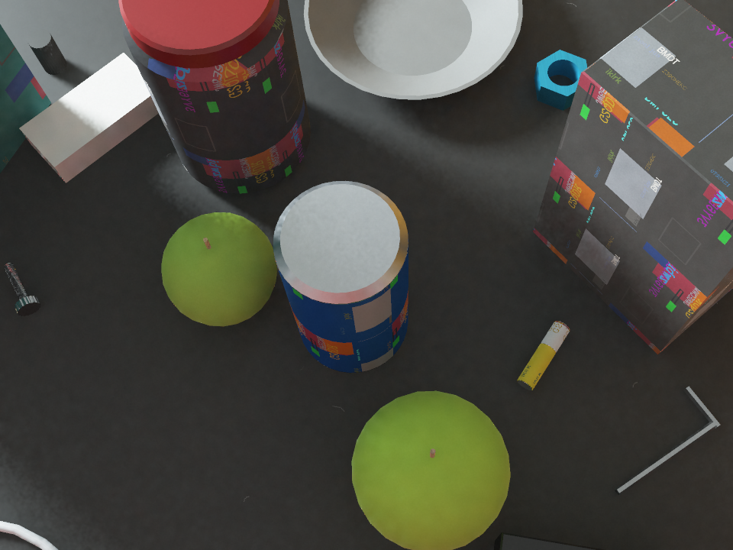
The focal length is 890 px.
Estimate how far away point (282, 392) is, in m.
0.525
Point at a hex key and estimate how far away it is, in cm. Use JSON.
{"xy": [677, 448], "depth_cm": 49.9}
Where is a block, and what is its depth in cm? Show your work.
Pixel: (92, 118)
Edge pixels: (72, 90), (114, 145)
Size in the image = √((114 − 72)² + (145 − 90)²) = 69 px
Real size ≈ 4.6 cm
Distance from the camera = focal length × real size ÷ size in the image = 890 × 4.6 ÷ 69 = 59.3 cm
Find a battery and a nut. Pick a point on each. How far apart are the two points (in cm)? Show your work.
Battery: at (543, 355), depth ≈ 51.6 cm
Nut: at (558, 67), depth ≈ 59.6 cm
Offset across the image ≈ 18.8 cm
Depth offset = 59.6 − 51.6 = 8.0 cm
Straight-line distance = √(offset across the image² + depth offset²) = √(18.8² + 8.0²) = 20.4 cm
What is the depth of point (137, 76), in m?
0.592
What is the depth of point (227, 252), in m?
0.495
